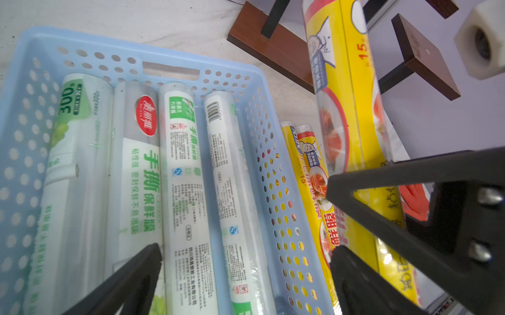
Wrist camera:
- For the gripper to line up with the light-blue basket at (53, 53), what vertical move in the gripper frame is needed?
- Up 9.4 cm
- How far apart are the fingertips and the white roll at (251, 293)?
- 12.2 cm
- Is the light-blue basket at (53, 53) left or right of the gripper, and by how much?
- Left 19.8 cm
- how far in front of the tool tip is the light-blue basket at (53, 53), along the approach
- 14.1 cm
